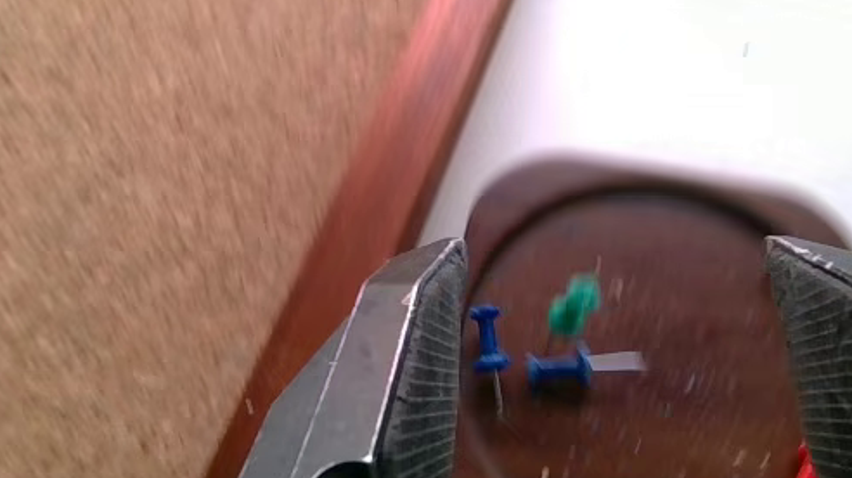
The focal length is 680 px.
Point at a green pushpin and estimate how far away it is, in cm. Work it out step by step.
Pixel: (568, 310)
Endpoints: (554, 335), (594, 277)
Apparent span = sqrt((594 - 554)^2 + (335 - 277)^2) = 70 px
True span ≈ 1.6 cm
Depth = focal length * true span / apparent span = 680 * 1.6 / 70 = 15.5 cm
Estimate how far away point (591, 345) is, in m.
0.14
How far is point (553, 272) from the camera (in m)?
0.15
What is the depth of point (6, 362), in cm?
13.2
